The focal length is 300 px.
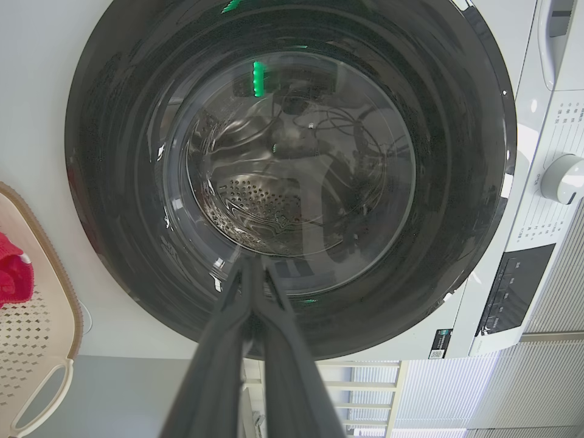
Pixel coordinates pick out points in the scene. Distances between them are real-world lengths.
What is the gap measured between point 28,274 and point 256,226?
263mm

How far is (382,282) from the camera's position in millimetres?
373

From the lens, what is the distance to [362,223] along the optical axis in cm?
37.4

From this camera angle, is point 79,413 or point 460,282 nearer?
point 460,282

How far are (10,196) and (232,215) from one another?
0.251m

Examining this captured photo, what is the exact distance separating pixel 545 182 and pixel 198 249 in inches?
16.40

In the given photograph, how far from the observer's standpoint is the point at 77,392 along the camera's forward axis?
21.35 inches

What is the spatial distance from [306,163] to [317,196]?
43 millimetres

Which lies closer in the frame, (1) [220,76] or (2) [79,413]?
(1) [220,76]

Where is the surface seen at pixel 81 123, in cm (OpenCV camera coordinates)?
(-20.6, -9.4, 26.8)

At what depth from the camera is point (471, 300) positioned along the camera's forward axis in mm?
411

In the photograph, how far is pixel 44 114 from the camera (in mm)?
286

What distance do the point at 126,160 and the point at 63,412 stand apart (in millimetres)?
535

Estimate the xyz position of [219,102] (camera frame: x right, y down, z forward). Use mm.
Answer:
(-78, -125, 311)

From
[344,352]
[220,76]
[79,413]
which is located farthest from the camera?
[79,413]

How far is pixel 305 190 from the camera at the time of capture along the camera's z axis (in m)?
0.367

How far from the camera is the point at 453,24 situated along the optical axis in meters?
0.255

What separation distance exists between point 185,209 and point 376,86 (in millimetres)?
253

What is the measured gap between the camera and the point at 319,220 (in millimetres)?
382

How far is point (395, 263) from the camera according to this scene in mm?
366

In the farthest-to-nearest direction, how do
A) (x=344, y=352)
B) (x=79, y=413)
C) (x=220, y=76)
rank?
(x=79, y=413) → (x=344, y=352) → (x=220, y=76)

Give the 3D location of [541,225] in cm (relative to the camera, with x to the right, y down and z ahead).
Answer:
(29.9, 0.8, 38.0)

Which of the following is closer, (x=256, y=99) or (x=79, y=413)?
(x=256, y=99)
